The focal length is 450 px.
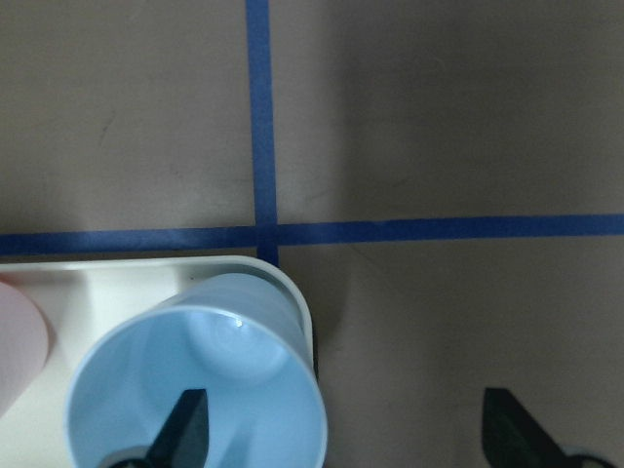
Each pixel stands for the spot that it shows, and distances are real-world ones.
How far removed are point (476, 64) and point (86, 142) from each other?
6.92 inches

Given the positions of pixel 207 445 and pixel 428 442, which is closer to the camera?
pixel 207 445

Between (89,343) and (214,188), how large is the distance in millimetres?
95

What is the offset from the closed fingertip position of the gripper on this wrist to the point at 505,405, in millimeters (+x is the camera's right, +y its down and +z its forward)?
(43, -8, -28)

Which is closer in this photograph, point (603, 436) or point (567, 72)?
point (567, 72)

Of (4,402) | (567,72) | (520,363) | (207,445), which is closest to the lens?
(207,445)

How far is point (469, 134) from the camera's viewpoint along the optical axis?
203 millimetres

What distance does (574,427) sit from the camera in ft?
0.744

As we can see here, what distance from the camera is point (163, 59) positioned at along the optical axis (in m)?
0.196

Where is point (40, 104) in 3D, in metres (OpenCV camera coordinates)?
(-0.120, -0.058, 0.198)

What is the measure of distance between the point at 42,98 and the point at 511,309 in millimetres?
234

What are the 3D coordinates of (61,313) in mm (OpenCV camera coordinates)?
(-118, 36, 210)

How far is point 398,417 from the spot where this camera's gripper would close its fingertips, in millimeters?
78

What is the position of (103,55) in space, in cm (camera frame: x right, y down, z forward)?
(-9.1, -7.8, 19.5)

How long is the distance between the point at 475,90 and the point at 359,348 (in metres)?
0.130

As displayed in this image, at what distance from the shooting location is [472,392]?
0.223 metres

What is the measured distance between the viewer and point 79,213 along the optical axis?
0.674 feet

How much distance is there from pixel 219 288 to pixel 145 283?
0.056 metres

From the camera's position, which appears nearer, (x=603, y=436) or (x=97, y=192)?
(x=97, y=192)

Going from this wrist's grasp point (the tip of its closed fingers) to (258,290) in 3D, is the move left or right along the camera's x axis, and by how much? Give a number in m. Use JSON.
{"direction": "left", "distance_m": 0.034}

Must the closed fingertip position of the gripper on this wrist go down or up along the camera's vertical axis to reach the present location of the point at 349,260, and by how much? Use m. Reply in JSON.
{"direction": "up", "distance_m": 0.046}

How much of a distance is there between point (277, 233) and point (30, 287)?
0.116 m

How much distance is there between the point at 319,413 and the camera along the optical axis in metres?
0.135

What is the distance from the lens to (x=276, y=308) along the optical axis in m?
0.169

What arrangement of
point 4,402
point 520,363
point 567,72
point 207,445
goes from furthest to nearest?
point 520,363, point 567,72, point 4,402, point 207,445

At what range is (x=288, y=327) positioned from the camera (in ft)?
0.525

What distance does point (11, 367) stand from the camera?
0.179 metres
